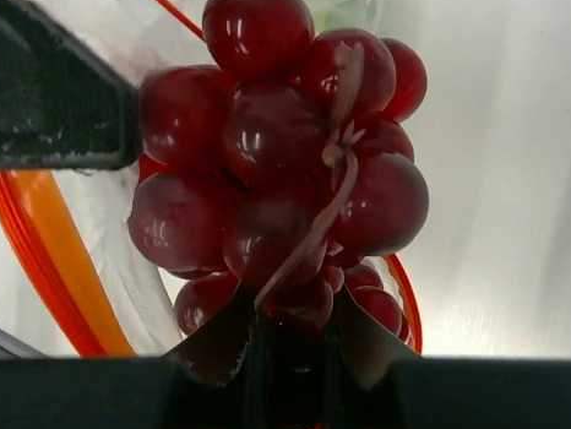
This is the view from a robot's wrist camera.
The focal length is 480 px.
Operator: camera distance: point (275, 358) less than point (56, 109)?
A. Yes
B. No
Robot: B.
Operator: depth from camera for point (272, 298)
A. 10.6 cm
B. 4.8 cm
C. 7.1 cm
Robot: A.
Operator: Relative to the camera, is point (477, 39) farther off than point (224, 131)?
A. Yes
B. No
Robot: A.
